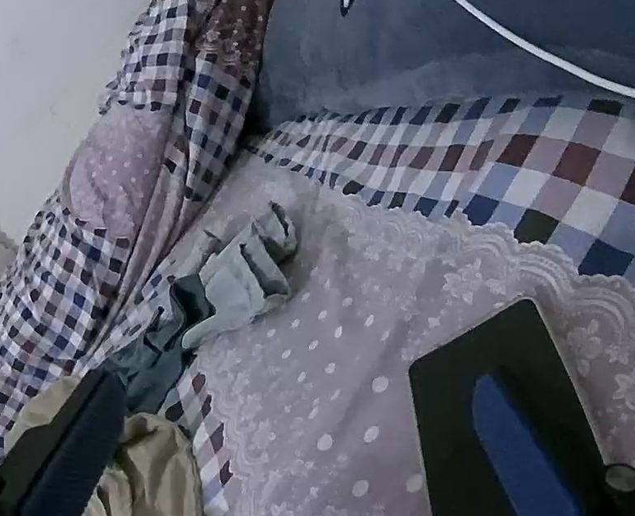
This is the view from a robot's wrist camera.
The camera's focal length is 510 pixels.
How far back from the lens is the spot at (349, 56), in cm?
Roughly 51.9 centimetres
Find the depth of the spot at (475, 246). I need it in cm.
Roughly 28.2 centimetres
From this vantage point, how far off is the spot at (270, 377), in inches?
Roughly 16.1 inches
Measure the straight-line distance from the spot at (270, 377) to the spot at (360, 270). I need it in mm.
Roughly 116 millimetres
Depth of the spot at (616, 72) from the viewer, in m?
Roughly 0.195 metres
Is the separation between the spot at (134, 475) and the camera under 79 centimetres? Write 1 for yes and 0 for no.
1
